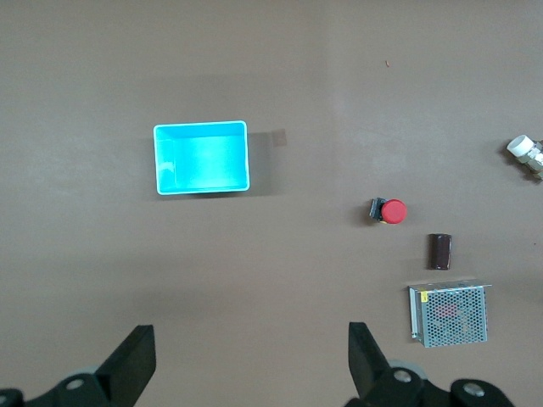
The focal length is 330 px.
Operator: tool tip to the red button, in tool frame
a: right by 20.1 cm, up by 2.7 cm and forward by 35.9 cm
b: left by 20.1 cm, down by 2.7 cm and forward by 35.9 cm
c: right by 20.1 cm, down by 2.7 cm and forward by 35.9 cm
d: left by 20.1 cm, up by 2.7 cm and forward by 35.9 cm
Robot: a
